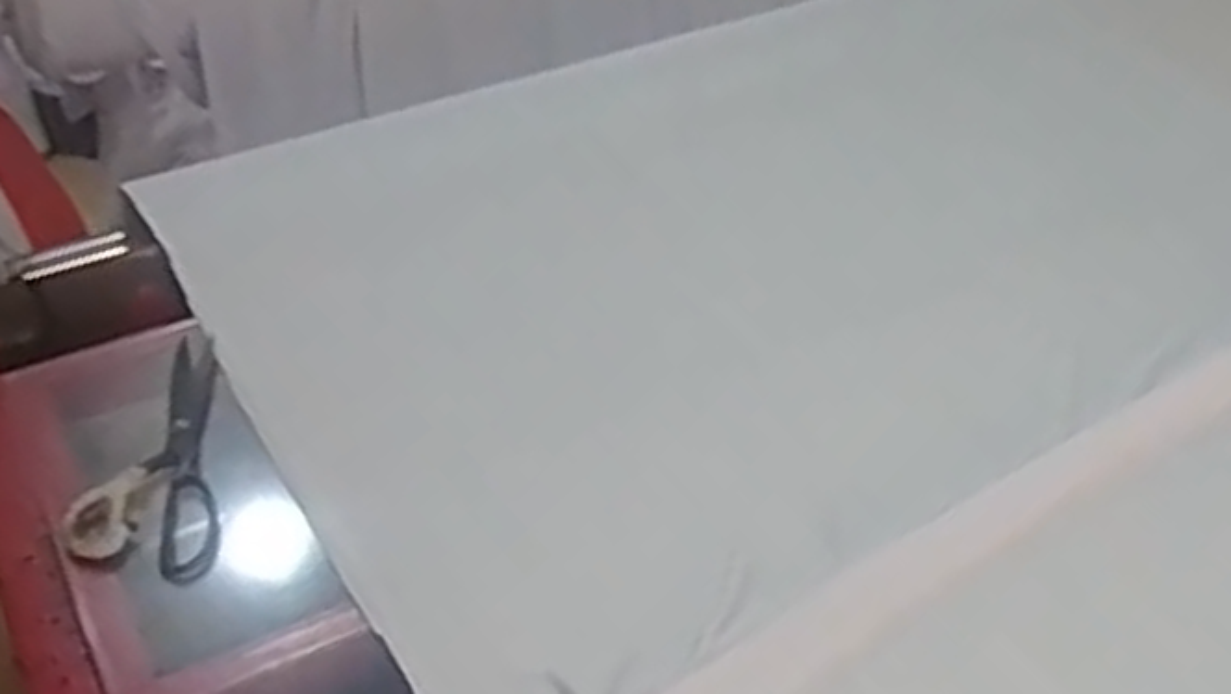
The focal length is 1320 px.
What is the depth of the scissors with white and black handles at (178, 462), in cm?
95.4
